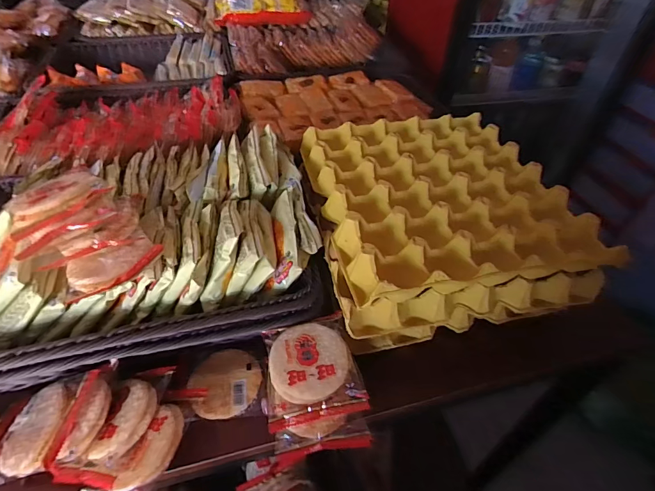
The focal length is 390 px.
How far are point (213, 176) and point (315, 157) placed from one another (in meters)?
0.133

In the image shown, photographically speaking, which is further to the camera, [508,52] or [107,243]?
[508,52]

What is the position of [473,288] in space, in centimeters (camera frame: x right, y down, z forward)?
(15.2, 4.5, 41.0)

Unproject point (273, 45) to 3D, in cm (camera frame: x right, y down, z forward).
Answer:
(-13.5, -50.0, 97.7)

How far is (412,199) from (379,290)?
0.167 metres

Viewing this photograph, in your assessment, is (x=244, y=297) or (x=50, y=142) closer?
(x=244, y=297)

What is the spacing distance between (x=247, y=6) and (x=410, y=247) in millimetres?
987

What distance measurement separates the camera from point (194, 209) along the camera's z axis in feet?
1.441

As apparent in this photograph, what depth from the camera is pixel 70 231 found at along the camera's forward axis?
0.345m

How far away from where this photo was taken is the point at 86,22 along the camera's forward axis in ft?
3.322

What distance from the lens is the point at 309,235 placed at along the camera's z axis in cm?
41.6

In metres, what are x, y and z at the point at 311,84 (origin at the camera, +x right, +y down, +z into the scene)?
(-0.031, -0.323, 0.784)

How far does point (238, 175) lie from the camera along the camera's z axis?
0.464m

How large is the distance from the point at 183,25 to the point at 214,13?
0.376 ft

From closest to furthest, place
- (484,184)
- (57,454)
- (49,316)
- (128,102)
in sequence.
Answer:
(57,454) → (49,316) → (484,184) → (128,102)

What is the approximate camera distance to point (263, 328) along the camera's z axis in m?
0.406

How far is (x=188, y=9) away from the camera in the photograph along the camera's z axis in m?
1.068

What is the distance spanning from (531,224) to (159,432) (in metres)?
0.445

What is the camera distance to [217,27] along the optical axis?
3.516 feet

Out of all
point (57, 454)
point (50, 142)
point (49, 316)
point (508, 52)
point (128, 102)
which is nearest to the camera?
point (57, 454)

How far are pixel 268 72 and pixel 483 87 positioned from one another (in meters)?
0.873

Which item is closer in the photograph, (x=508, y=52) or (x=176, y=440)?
(x=176, y=440)

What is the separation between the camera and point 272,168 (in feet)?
1.577
